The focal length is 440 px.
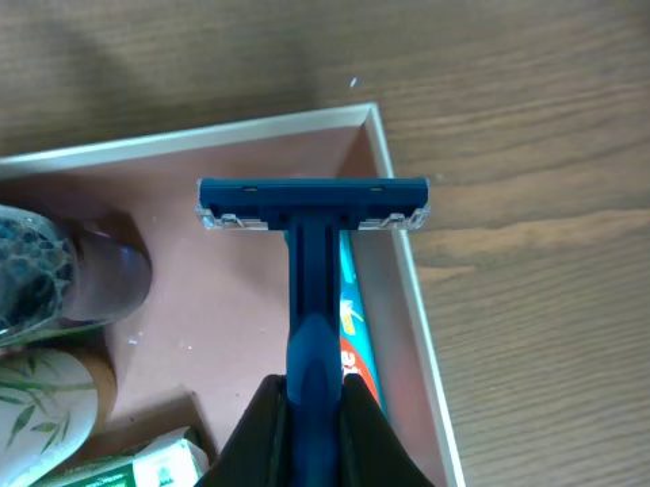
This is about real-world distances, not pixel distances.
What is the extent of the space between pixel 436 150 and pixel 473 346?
10.9cm

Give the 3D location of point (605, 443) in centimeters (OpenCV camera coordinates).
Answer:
(15.0, 10.7, 24.0)

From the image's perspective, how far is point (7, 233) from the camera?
0.118m

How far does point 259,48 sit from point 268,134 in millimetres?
122

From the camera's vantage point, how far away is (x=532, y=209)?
252mm

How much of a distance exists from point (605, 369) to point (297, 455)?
9.10 inches

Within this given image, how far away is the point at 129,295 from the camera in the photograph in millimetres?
190

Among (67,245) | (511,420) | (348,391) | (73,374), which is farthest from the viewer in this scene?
(511,420)

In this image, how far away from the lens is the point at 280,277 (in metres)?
0.226

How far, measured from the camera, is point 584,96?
265 mm

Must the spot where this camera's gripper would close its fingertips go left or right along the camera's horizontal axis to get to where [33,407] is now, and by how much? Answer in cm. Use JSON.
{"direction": "left", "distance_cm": 8.7}

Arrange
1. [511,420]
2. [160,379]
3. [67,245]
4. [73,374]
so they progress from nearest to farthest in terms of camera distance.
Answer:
[67,245]
[73,374]
[160,379]
[511,420]

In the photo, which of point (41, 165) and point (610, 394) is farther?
point (610, 394)

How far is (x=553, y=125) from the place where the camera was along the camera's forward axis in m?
0.260

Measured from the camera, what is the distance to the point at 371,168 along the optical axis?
0.505ft

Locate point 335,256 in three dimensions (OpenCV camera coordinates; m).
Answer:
(0.002, 0.003, 0.089)

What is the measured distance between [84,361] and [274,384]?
140 millimetres

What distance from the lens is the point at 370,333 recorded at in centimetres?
20.9

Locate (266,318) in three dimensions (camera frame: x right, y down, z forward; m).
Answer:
(-0.030, 0.038, 0.223)

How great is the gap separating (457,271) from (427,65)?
0.390 ft

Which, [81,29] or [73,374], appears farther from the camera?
[81,29]

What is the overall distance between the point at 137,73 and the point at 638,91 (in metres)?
0.292

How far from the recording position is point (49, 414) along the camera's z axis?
0.461 ft

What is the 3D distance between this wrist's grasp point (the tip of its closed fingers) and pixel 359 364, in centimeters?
11.4

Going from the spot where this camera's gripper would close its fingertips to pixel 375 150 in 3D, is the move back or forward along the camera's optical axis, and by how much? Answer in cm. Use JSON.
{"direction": "forward", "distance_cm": 5.3}

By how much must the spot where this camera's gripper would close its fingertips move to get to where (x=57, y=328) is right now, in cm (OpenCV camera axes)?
(-8.3, -0.6, 4.5)
